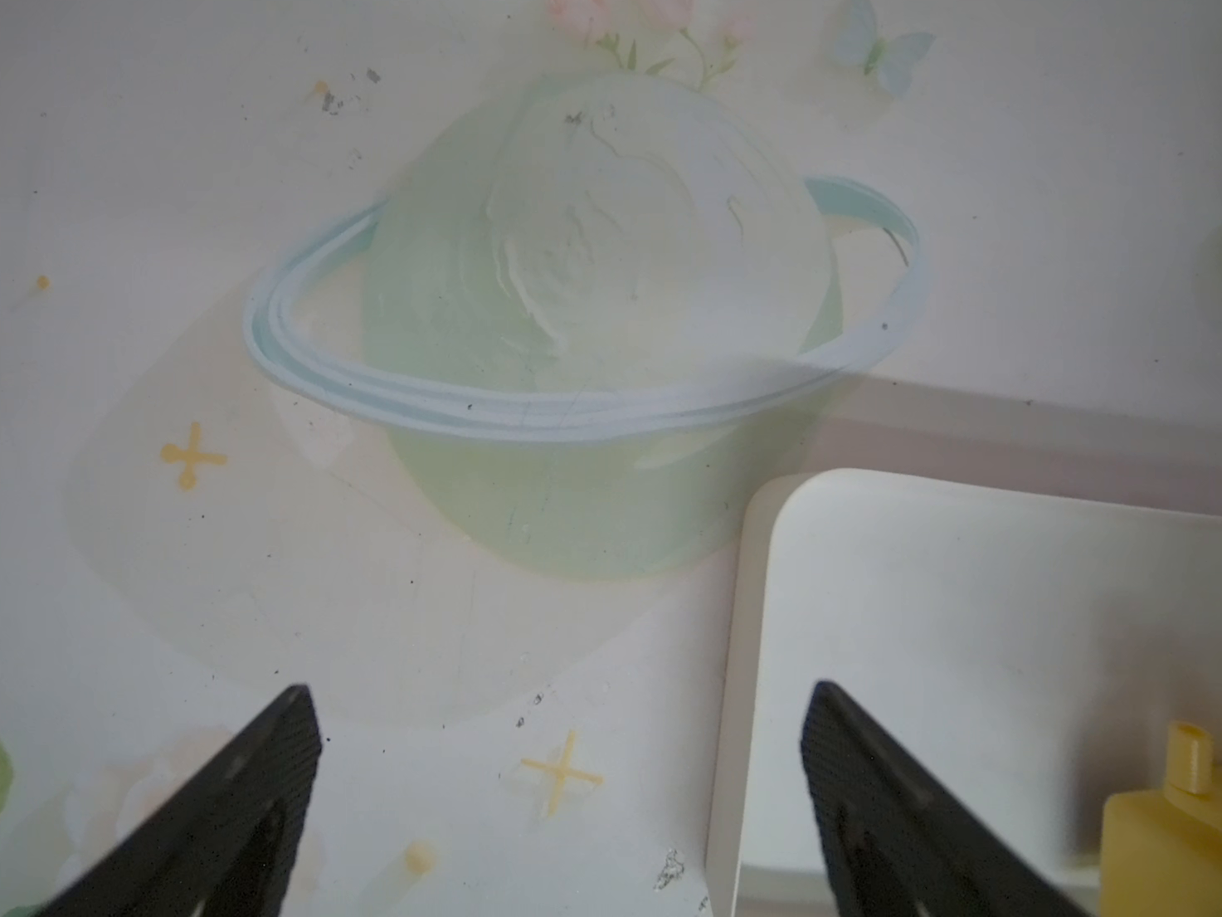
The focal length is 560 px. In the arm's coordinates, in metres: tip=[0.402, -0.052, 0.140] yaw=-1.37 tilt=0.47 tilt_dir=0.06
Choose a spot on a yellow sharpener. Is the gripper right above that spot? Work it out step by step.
Yellow sharpener: at (1218, 849)
Where the gripper would land: (547, 538)
Gap right in the image ≈ 0.234 m
Gap up in the image ≈ -0.098 m
Image right, in the arm's axes = (cos(yaw), sin(yaw)) = (cos(-1.37), sin(-1.37)) = (0.199, -0.980)
Image up, in the arm's axes = (-sin(yaw), cos(yaw)) = (0.980, 0.199)
Move = gap right × image right + gap up × image up = 0.234 × (0.199, -0.980) + (-0.098) × (0.980, 0.199) = (-0.049, -0.249) m
Target = tip + move = (0.402, -0.052) + (-0.049, -0.249) = (0.353, -0.301) m
Distance to move = √((-0.049)² + (-0.249)²) = 0.254 m
Lined up (within 0.02 m)? 0.254 ≥ 0.02, so no
